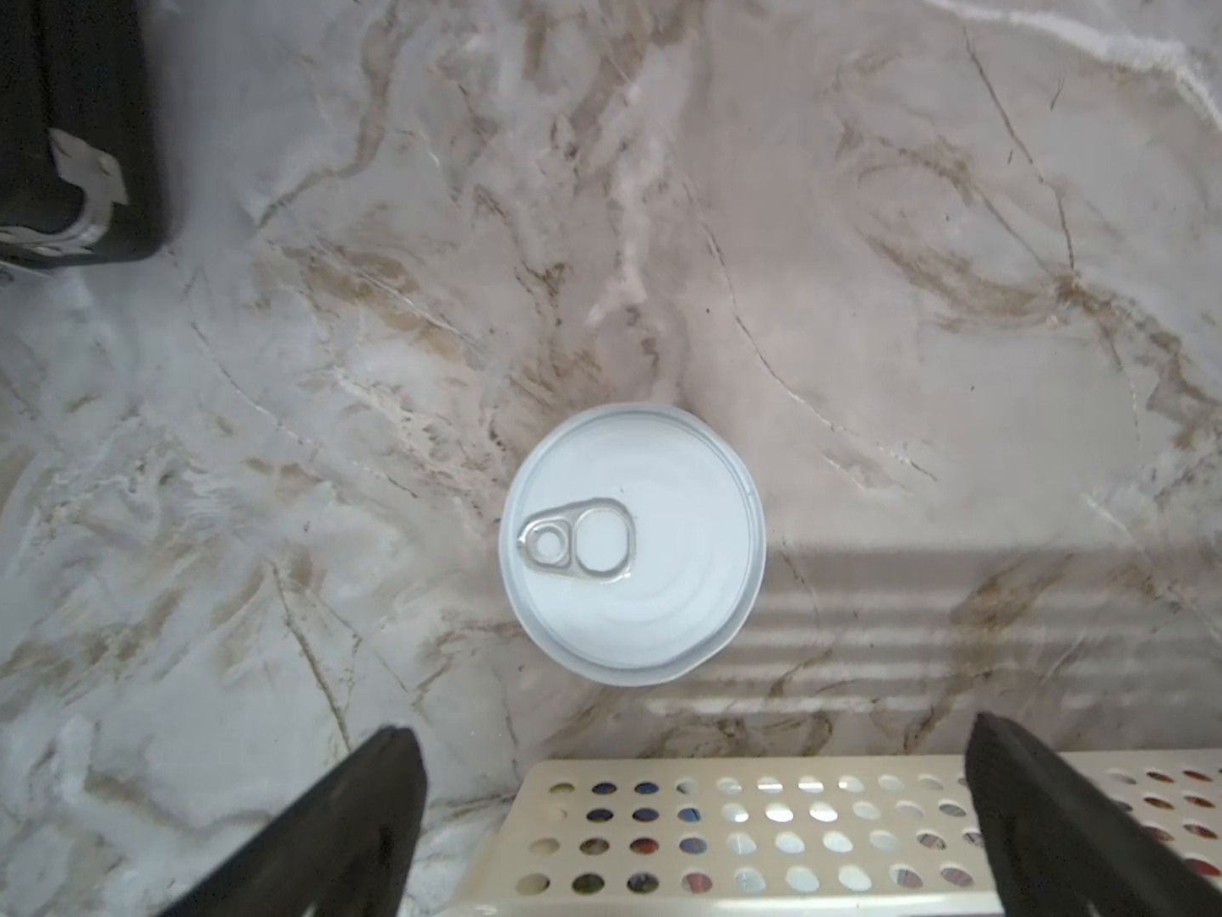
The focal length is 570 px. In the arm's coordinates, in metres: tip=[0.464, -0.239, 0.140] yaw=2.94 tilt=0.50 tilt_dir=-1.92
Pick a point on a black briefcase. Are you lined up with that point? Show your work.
Black briefcase: pixel (15, 77)
Going straight down, the gripper lands at: (677, 626)
Error right in the picture ~ -0.183 m
Error up in the picture ~ 0.145 m
Picture right, in the arm's axes = (cos(yaw), sin(yaw)) = (cos(2.94), sin(2.94)) = (-0.980, 0.200)
Picture up, in the arm's axes = (-sin(yaw), cos(yaw)) = (-0.200, -0.980)
Move = error right * picture right + error up * picture up = -0.183 * (-0.980, 0.200) + 0.145 * (-0.200, -0.980) = (0.150, -0.179) m
Goal = tip + move = (0.464, -0.239) + (0.150, -0.179) = (0.614, -0.418) m
Length of the move = sqrt(0.150**2 + (-0.179)**2) = 0.234 m
Lined up (within 0.02 m)? 0.234 >= 0.02, so no
